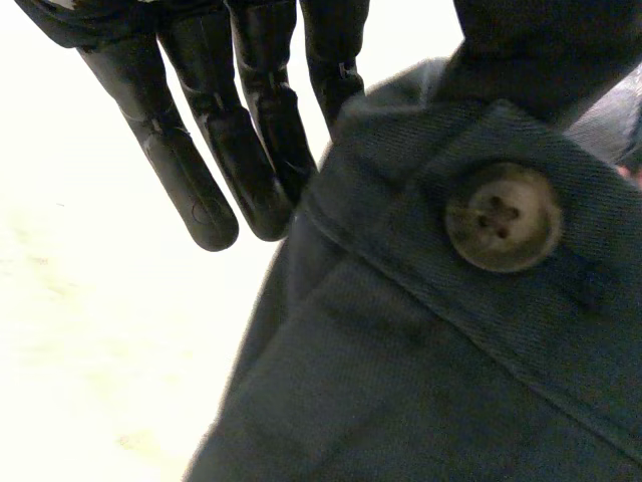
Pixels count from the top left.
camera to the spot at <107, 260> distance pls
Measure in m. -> About 0.537 m from the camera.
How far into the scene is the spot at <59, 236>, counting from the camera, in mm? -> 514 mm from the camera.
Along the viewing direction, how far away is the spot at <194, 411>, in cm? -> The depth is 54.1 cm.
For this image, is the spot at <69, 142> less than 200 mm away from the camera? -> No.
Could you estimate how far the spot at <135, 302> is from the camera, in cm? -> Somewhere near 54.1 cm.
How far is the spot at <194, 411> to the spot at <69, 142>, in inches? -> The distance is about 16.4 in.
